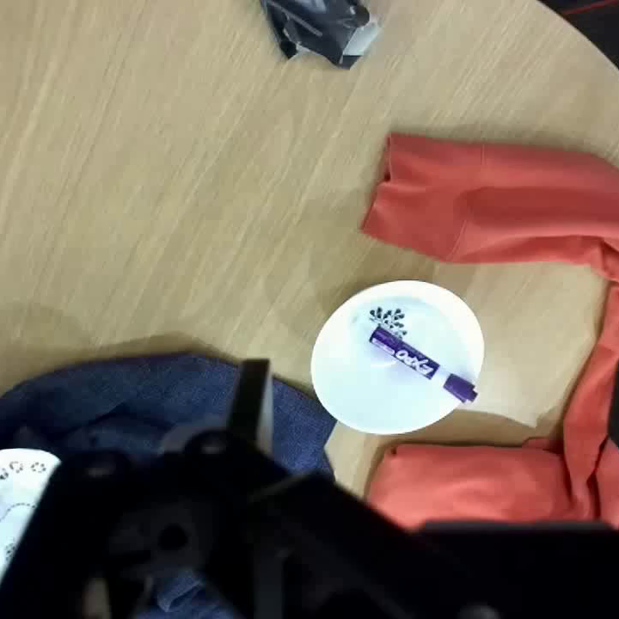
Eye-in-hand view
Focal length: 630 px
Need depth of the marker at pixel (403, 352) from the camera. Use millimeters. 557 mm
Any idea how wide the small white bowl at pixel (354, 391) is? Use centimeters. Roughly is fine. 15 cm
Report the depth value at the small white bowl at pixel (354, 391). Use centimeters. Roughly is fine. 58 cm
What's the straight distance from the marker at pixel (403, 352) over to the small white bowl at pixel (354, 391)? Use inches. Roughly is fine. 2 in
